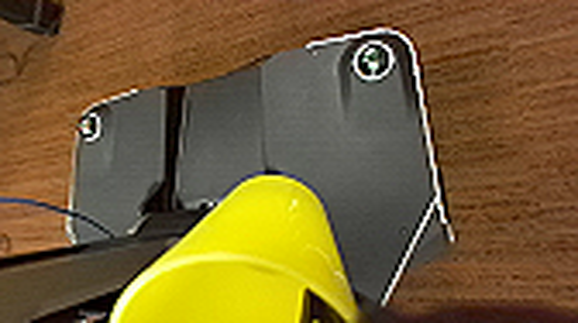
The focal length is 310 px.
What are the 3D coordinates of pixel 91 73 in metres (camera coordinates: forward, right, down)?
(0.897, -0.570, -0.255)

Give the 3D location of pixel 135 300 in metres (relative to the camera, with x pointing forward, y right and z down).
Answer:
(0.104, -0.051, 0.047)

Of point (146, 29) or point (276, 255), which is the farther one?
point (146, 29)

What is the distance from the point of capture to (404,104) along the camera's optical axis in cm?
41.6

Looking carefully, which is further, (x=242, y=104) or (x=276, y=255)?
(x=242, y=104)

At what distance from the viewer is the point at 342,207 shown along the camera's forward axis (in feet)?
1.38

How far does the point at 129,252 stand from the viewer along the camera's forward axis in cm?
26.8

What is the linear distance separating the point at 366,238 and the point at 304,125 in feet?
0.60

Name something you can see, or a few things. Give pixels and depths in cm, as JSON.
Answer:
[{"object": "yellow bowl", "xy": [249, 259], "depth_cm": 10.1}]

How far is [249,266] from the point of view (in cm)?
10.8

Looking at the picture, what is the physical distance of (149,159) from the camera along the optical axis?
560 mm

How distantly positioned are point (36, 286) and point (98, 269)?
0.04 m

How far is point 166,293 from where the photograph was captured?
11.5 centimetres

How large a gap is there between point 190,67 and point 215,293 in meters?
0.66

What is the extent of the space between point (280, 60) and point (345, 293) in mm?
447

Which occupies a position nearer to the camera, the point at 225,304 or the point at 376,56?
the point at 225,304

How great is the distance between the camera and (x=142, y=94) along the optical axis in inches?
23.57

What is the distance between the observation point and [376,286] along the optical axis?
38.3 cm
